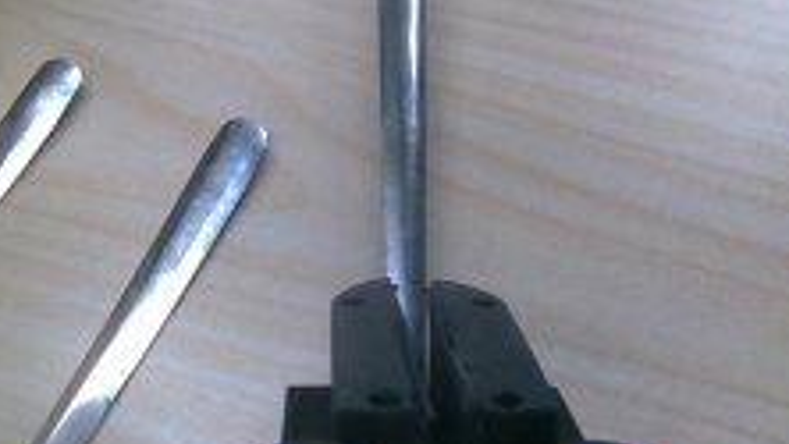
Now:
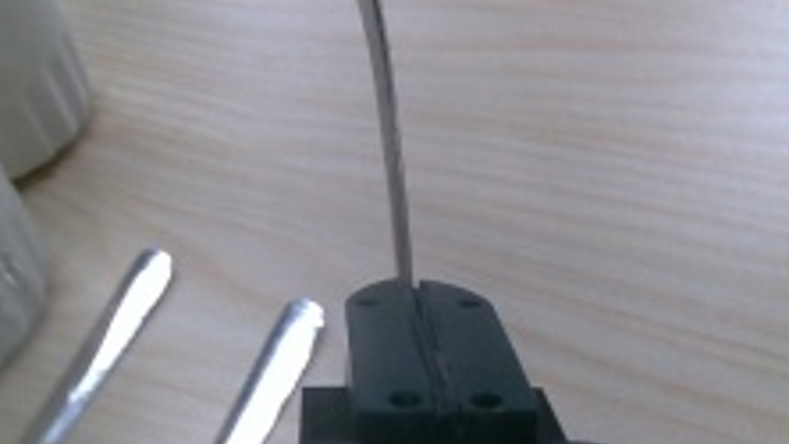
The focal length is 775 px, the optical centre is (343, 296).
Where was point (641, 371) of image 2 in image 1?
[654, 209]
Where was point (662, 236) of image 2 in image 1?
[681, 57]
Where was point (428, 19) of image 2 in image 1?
out of view
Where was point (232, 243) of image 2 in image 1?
[158, 57]
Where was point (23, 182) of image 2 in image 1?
out of view
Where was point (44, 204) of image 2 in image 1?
out of view
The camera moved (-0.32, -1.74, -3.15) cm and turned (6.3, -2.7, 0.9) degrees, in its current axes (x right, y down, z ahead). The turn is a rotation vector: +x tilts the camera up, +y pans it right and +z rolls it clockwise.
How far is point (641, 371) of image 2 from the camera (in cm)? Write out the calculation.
Same point in image 1: (654, 209)
Lens distortion: small
Without the rotation = (654, 209) rotated by (-6.3, 2.7, -0.9) degrees = (694, 288)
Shift in y = 288 − 371 = -83 px
Pixels from centre = 288 − 296 = -8 px
Depth = (focal length × move down − pixels from centre × move ahead) / shift = (775 × (-1.74) − (-8) × (-3.15)) / (-83) = (-1348.5 − 25.2) / (-83) = -1373.7 / (-83) = 16.6 cm
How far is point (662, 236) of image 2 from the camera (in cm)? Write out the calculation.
Same point in image 1: (681, 57)
Lens distortion: small
Without the rotation = (681, 57) rotated by (-6.3, 2.7, -0.9) degrees = (712, 138)
Shift in y = 138 − 236 = -98 px
Pixels from centre = 138 − 296 = -158 px
Depth = (focal length × move down − pixels from centre × move ahead) / shift = (775 × (-1.74) − (-158) × (-3.15)) / (-98) = (-1348.5 − 497.7) / (-98) = -1846.2 / (-98) = 18.8 cm
